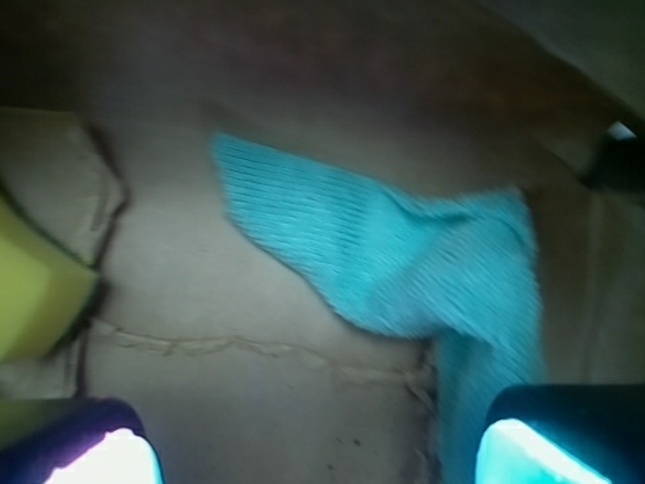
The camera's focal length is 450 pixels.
**How far does the camera sit from the spot at 144,114? Reply in plain English.**
From where the picture was taken, the spot at 144,114 is about 0.134 m away.

**Is the spot at 37,271 further away from the camera than the spot at 163,67?**
no

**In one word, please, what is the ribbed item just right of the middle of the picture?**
Cloth

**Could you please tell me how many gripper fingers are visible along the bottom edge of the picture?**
Two gripper fingers are visible along the bottom edge.

**Please tell me the depth of the brown cardboard floor at 256,429 as seen from the camera. Reply in plain English.**
From where the picture was taken, the brown cardboard floor at 256,429 is about 0.128 m away.

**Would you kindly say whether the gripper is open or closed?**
The gripper is open.

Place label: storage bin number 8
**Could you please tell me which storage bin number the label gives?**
The label gives storage bin number 8.

**How far does the camera sit from the blue cloth at 412,258? Reply in plain English.**
From the lens, the blue cloth at 412,258 is about 0.116 m away.

